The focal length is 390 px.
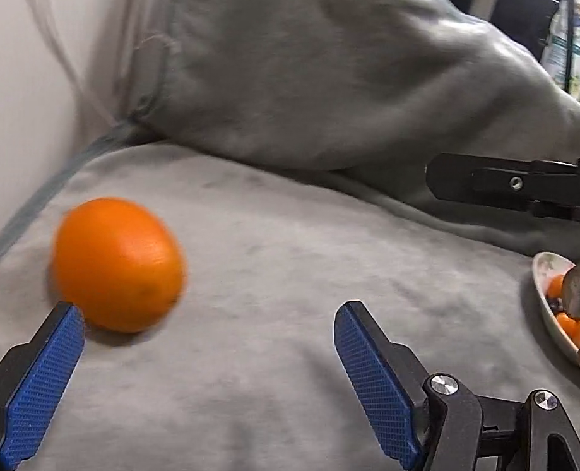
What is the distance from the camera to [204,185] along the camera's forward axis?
0.31 m

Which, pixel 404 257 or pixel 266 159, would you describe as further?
pixel 266 159

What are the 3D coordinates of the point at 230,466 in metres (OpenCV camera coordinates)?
(-0.021, 0.102, 0.147)

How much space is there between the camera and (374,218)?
36.1cm

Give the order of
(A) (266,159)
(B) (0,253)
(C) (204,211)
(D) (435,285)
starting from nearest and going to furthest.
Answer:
(B) (0,253), (C) (204,211), (D) (435,285), (A) (266,159)

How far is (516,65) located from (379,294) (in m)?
0.28

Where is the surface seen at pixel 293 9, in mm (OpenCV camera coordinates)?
(10, -192, 295)

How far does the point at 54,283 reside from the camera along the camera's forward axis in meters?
0.18

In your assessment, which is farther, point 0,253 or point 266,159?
point 266,159

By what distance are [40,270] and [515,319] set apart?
0.38 meters

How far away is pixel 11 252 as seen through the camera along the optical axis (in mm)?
186

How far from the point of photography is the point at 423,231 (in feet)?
1.24

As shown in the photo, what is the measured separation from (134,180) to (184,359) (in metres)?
0.16

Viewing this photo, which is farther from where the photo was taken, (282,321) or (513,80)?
(513,80)

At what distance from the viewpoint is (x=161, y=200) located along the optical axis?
27.5cm

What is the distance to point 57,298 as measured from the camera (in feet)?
0.59

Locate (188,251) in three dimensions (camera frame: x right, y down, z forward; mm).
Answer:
(-66, 11, 246)

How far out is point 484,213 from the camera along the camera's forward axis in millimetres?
416

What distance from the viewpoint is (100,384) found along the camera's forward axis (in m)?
0.15

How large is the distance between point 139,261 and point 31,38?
144 millimetres

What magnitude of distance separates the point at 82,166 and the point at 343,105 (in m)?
0.23

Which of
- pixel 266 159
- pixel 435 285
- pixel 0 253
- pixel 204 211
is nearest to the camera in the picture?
pixel 0 253

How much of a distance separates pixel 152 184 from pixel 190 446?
0.20 m
